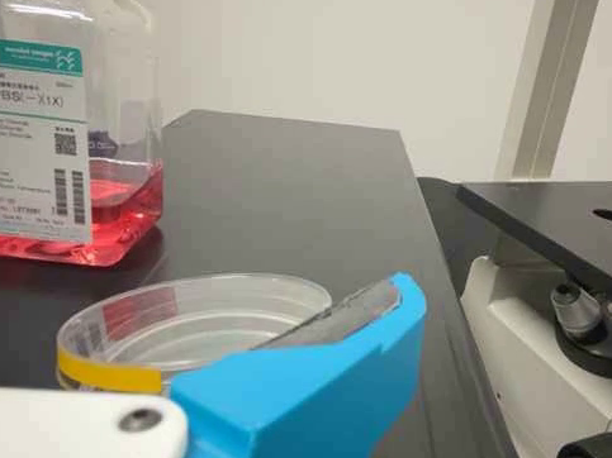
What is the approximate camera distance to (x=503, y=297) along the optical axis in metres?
0.42

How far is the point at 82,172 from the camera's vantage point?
0.26m

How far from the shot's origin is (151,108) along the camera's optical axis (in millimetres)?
304

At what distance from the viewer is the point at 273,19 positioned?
3.281 ft

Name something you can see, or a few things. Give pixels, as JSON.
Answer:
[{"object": "yellow strip", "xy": [109, 366]}]

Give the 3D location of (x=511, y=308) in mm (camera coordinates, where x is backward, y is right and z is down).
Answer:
(-411, 156, 60)

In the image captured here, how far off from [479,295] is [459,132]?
71.3 cm

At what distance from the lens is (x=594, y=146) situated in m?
1.01

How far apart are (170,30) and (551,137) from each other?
2.563 ft

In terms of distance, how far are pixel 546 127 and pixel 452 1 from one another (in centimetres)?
64.3

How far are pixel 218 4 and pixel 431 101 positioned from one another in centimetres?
43.1

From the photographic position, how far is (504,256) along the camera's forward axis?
0.41m

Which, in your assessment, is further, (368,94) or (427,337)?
(368,94)

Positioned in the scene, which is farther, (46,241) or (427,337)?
(46,241)

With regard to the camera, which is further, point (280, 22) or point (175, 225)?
point (280, 22)

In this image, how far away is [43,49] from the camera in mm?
244

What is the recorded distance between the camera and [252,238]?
33.4 centimetres

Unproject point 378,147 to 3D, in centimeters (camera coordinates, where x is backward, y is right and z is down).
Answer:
(-58.8, 7.8, -8.8)
